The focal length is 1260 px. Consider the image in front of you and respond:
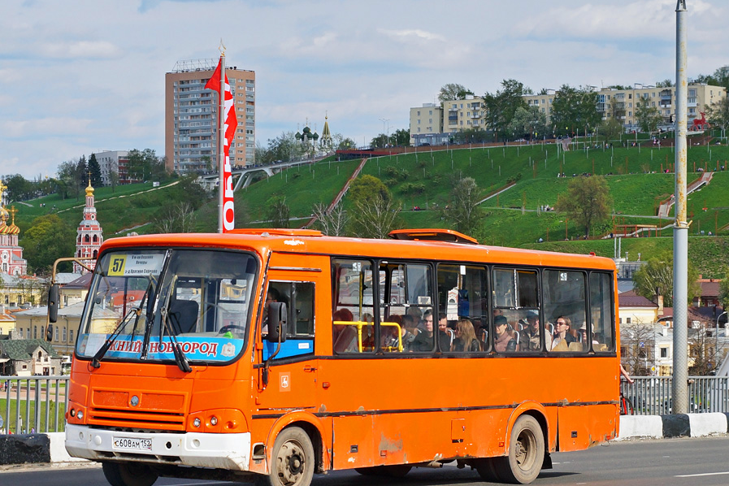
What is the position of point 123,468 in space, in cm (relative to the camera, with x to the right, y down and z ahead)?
(-261, 244, 1354)

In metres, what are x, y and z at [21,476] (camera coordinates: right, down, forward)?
(-4.25, 2.90, 15.47)

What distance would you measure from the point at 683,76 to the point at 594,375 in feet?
33.4

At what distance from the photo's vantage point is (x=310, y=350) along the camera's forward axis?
525 inches

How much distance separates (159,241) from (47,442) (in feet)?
17.1

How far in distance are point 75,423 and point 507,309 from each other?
583cm

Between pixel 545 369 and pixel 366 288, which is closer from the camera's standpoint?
pixel 366 288

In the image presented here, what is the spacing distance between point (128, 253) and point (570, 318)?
6668 mm

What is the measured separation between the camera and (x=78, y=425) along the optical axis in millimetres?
13061

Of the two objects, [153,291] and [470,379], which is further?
[470,379]

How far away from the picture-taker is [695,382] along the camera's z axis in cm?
2965

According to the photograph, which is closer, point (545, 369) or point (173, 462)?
point (173, 462)

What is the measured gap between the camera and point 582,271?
17.5 m

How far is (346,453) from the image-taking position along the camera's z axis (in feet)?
44.9

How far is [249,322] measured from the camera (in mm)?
12708

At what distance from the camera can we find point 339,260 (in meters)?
13.8

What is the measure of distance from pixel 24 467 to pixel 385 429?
18.1ft

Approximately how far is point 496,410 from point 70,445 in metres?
5.50

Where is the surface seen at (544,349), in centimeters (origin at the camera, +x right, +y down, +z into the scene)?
(240, 142, 1679)

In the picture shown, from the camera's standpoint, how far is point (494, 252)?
16072 millimetres

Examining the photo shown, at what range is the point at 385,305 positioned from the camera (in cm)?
1427
